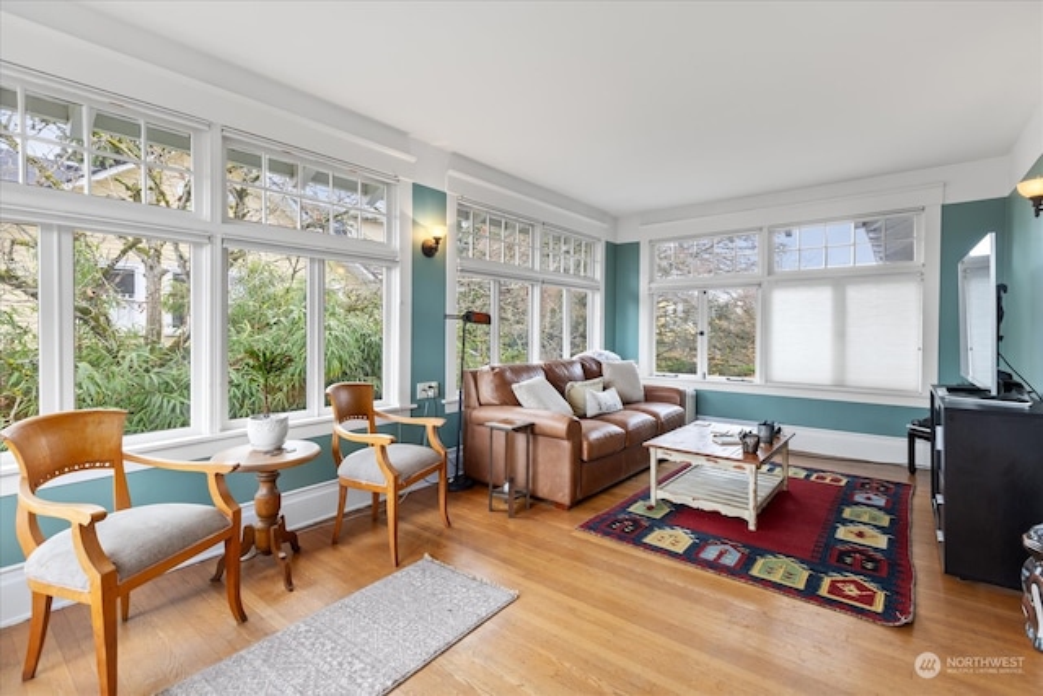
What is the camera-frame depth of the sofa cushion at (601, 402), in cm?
434.4
